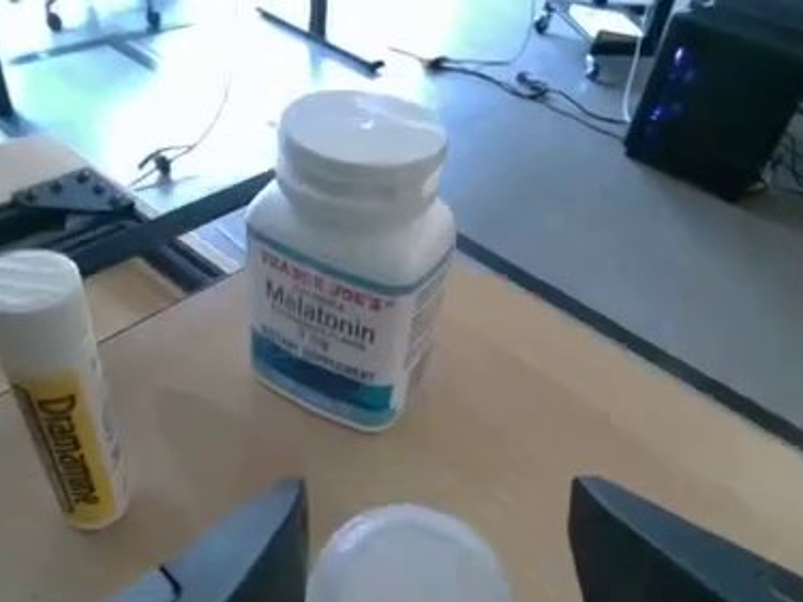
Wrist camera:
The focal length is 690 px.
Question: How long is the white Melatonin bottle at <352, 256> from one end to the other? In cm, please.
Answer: 8.8 centimetres

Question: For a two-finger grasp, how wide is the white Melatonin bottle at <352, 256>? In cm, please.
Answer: 5.1 centimetres

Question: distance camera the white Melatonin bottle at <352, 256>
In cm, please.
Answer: 16.3 centimetres

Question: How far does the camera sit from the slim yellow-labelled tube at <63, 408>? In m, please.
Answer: 0.142 metres

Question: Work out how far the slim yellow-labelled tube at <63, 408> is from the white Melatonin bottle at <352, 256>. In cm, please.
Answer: 7.1 centimetres

